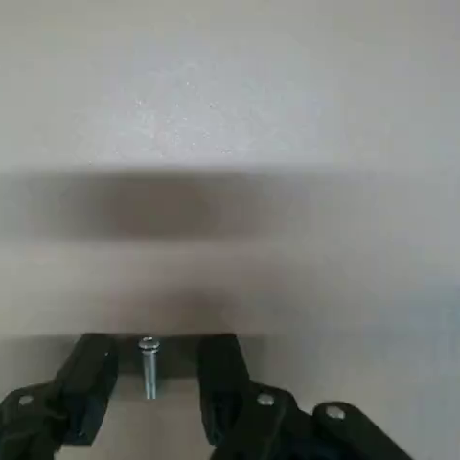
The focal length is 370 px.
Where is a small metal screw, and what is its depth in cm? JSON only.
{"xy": [148, 365], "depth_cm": 15.9}
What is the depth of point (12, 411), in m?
0.096
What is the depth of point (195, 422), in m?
0.167
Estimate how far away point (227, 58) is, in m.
0.144
